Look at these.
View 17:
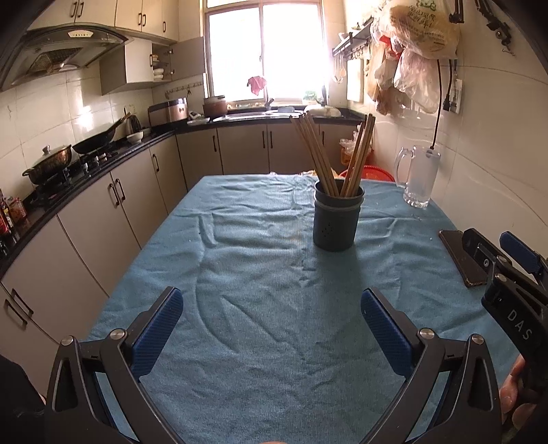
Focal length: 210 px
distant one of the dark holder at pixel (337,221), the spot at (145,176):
The spot at (145,176)
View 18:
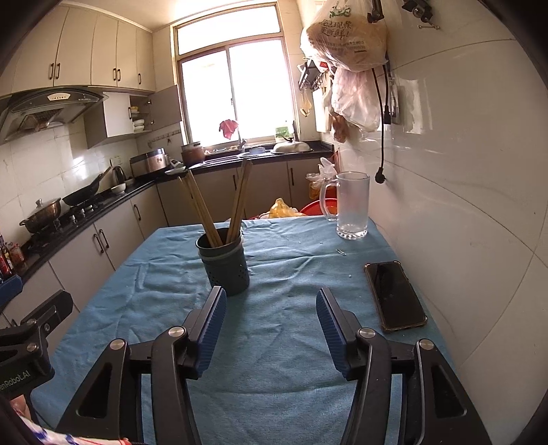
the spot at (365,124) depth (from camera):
2 ft
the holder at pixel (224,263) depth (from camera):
1 ft
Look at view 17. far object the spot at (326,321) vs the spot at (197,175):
The spot at (197,175)
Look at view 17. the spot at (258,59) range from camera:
5 ft
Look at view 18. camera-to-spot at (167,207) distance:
5 ft
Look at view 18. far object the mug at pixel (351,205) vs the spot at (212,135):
The spot at (212,135)
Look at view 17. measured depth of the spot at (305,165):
5 ft
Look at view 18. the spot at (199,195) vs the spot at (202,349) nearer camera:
The spot at (202,349)
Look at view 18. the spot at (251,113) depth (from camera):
6 ft
